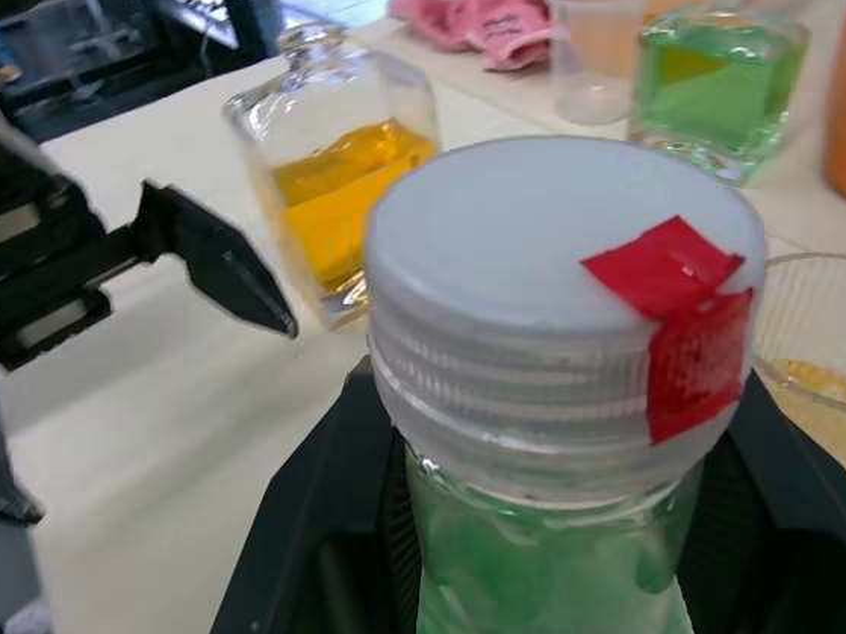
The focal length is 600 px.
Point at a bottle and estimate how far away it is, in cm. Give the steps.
Position in the image: (721, 59)
Opposite edges: (640, 35), (796, 79)
Span in pixels = sqrt((796 - 640)^2 + (79 - 35)^2) = 162 px
Real span: about 10.0 cm
Distance = focal length * real span / span in pixels = 600 * 10.0 / 162 = 37.0 cm
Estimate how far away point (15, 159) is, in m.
0.16
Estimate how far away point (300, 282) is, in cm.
32.4
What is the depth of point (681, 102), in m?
0.38
